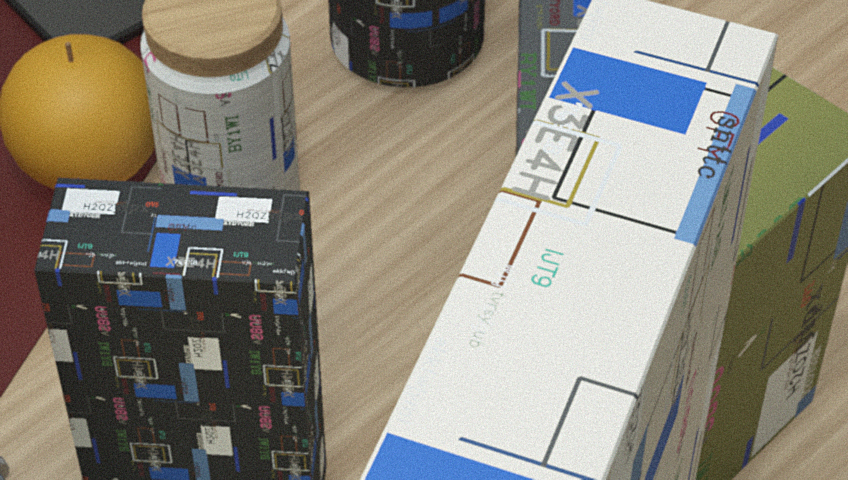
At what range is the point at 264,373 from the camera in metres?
0.713

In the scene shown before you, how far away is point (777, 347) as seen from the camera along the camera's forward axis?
774 millimetres

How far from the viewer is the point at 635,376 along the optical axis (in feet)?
1.582

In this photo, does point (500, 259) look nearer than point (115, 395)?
Yes

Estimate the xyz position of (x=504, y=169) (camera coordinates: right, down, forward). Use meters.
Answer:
(0.038, -0.033, 0.940)

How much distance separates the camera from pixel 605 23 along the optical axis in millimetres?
562

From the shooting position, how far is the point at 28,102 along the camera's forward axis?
88.3cm

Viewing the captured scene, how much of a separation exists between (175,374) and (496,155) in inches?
10.80

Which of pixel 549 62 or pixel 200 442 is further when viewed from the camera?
pixel 549 62

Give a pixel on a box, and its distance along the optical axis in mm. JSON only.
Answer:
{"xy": [185, 330], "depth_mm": 697}

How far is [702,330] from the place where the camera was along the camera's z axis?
0.592 metres

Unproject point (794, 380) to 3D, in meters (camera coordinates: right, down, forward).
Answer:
(0.151, 0.057, 0.816)

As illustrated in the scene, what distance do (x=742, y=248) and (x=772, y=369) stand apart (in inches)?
4.35

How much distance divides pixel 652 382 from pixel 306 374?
0.246 meters

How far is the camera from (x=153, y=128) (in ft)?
2.883

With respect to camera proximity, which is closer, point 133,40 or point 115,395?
point 115,395

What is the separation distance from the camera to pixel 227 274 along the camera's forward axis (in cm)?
67.5

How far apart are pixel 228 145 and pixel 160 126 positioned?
32 mm
